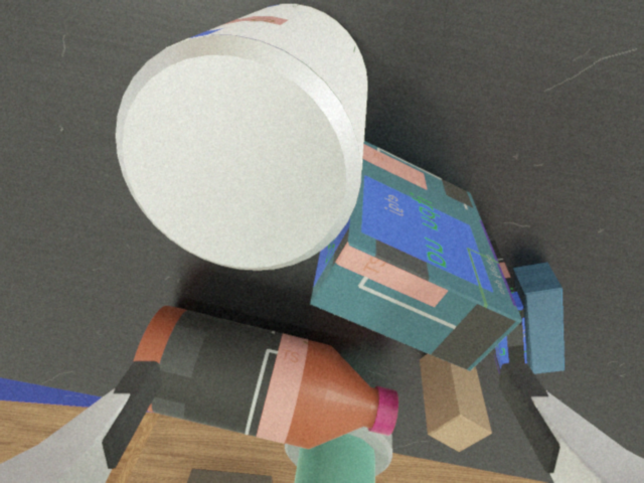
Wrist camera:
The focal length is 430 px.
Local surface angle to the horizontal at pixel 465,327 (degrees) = 0
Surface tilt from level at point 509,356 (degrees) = 0
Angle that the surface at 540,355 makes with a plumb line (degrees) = 90
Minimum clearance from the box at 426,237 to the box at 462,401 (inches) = 3.4
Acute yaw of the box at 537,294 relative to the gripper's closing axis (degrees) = 73
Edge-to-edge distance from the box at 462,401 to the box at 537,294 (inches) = 1.3
